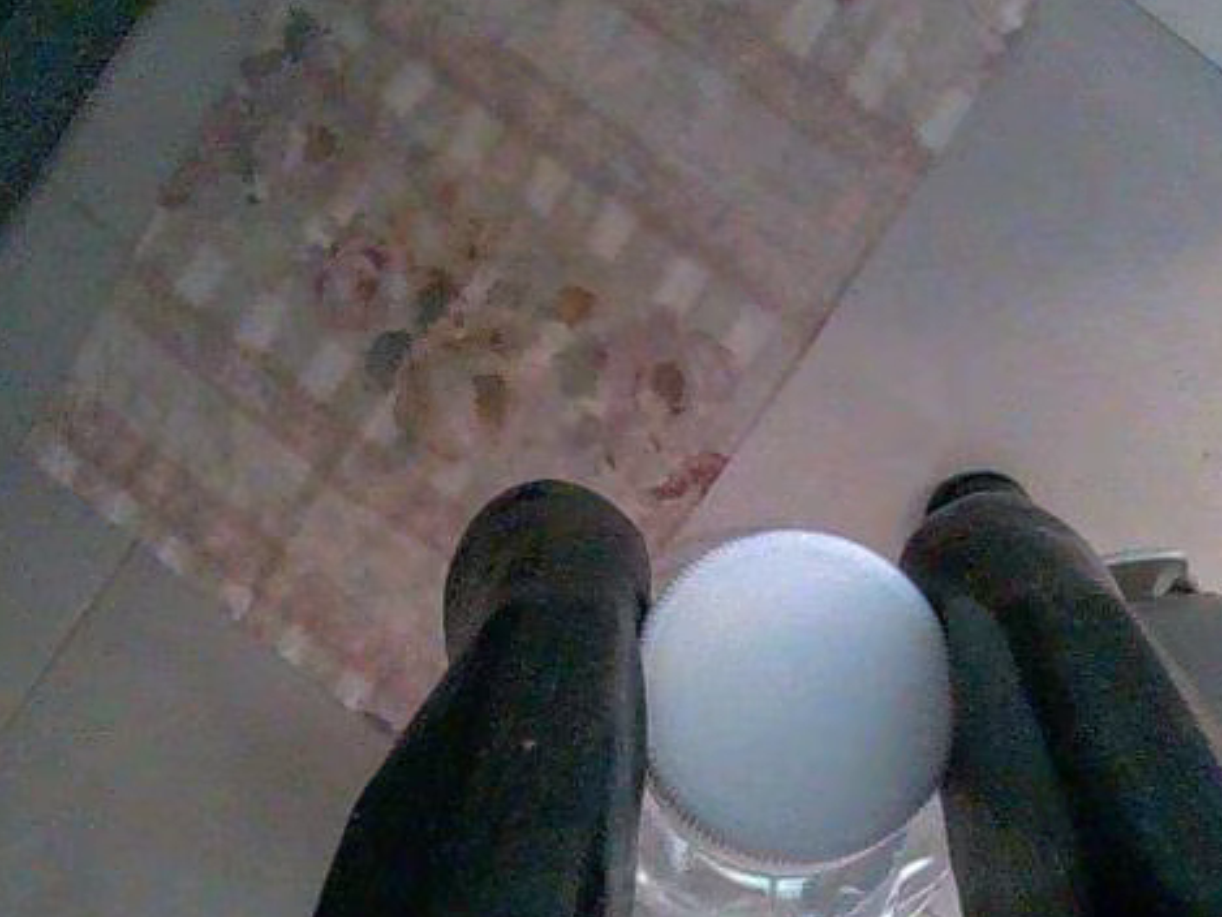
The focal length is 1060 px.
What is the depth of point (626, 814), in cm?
7.0
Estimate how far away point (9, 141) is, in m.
0.676
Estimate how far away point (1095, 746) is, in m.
0.065
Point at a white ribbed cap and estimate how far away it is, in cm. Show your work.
Position in the image: (798, 722)
Edges: (788, 534), (806, 861)
Size in pixels = sqrt((806 - 788)^2 + (861 - 534)^2) = 327 px
Physical size: about 2.7 cm
Depth = focal length * physical size / size in pixels = 1060 * 2.7 / 327 = 8.8 cm
